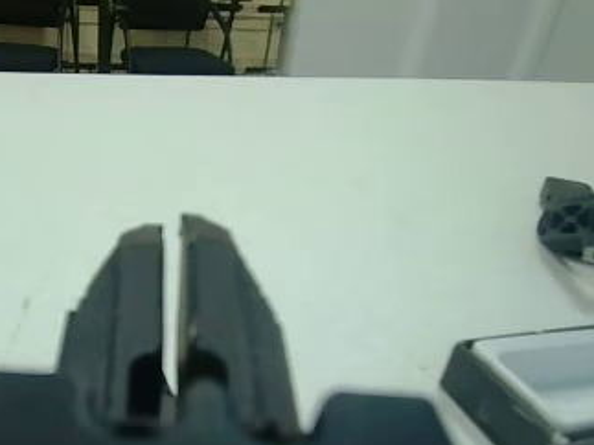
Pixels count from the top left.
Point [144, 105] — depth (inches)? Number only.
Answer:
20.0
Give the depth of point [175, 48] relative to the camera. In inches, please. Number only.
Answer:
90.9
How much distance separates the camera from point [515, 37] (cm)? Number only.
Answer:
279.2
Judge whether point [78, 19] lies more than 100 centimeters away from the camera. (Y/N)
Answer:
Y
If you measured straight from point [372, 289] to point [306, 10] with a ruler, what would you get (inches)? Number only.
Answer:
100.0
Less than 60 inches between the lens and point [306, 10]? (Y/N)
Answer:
N
